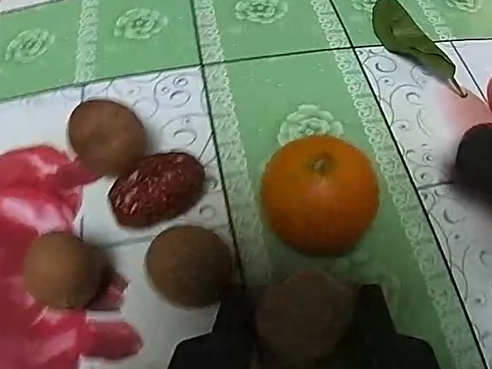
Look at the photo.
Q: To centre the dark red date in the frame, would a right or left pan of the camera help?
A: left
Q: Which of the two gets the larger horizontal pixel coordinate, the dark red date or the orange at x=319, y=189?
A: the orange
